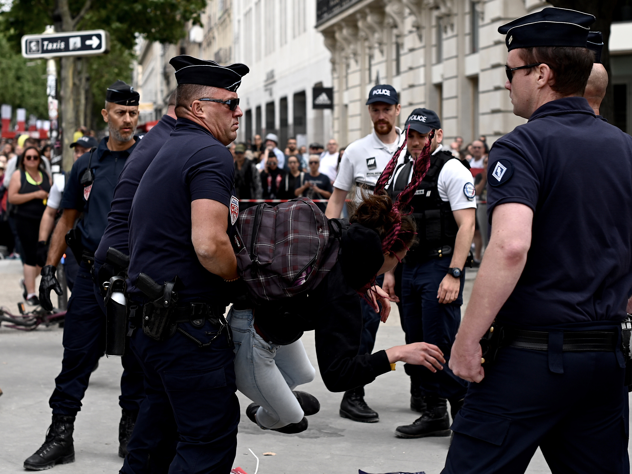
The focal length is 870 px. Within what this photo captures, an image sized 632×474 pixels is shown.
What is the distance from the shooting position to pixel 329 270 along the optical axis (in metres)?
3.06

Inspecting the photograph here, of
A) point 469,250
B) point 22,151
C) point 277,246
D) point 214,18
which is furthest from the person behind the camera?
point 214,18

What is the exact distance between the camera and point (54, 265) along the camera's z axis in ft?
17.3

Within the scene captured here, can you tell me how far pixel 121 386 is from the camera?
4778mm

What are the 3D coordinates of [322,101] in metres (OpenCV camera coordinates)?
(0.19, -4.06, 25.87)

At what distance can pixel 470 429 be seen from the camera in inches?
105

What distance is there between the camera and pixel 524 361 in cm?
265

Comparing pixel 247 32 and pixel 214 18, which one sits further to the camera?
pixel 214 18

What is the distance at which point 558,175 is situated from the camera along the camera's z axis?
2602 mm

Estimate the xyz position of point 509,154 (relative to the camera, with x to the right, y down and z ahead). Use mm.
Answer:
(584, -250, 2615)

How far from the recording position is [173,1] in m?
22.3

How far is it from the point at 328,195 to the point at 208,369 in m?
11.6

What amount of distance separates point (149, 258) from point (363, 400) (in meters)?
2.91

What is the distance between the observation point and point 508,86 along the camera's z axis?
2.89 metres

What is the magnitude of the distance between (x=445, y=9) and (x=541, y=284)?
19813 mm

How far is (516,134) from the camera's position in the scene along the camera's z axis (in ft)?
8.69

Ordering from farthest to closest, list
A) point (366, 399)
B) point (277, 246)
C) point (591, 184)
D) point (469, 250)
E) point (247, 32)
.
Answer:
1. point (247, 32)
2. point (366, 399)
3. point (469, 250)
4. point (277, 246)
5. point (591, 184)

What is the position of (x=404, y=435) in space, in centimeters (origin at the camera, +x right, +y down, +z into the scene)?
(54, 122, 532)

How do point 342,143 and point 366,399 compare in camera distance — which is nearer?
point 366,399

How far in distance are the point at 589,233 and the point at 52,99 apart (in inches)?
394

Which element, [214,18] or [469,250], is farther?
[214,18]

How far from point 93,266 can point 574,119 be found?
9.11 ft

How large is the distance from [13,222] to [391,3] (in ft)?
48.4
